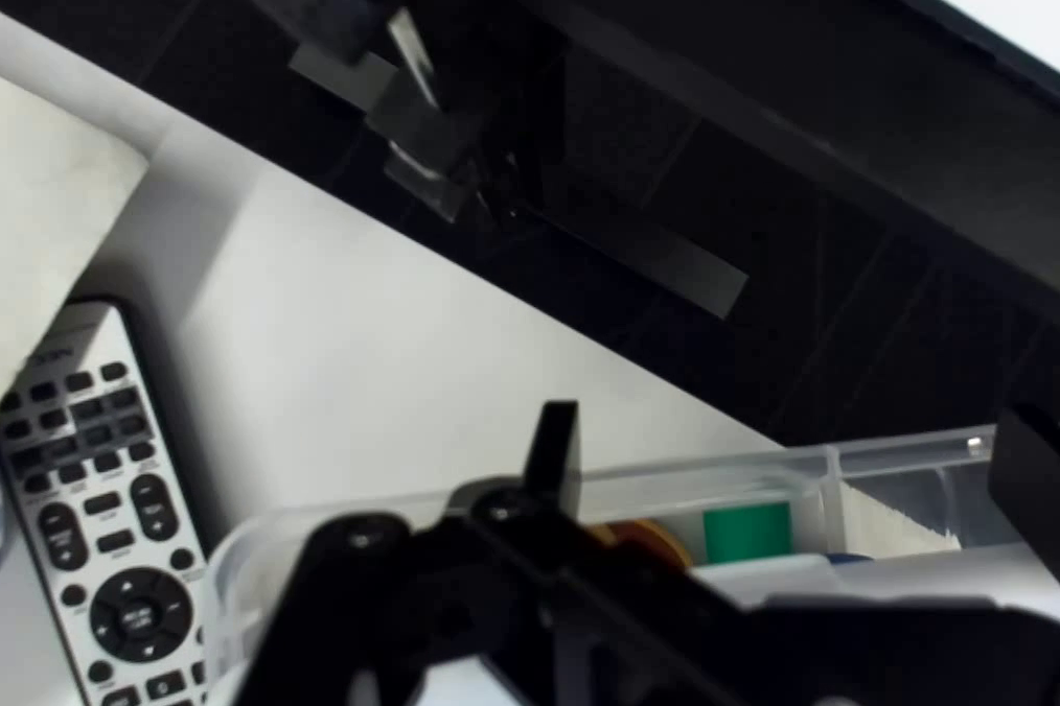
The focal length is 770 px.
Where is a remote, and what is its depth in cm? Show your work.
Pixel: (97, 498)
Opposite edges: (28, 543), (181, 492)
Span in the image = √((181 − 28)² + (543 − 492)²) = 161 px
True span ≈ 4.6 cm
Distance = focal length × true span / span in the image = 770 × 4.6 / 161 = 22.0 cm
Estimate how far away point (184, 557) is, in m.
0.23
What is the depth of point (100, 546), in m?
0.23
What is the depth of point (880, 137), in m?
0.13
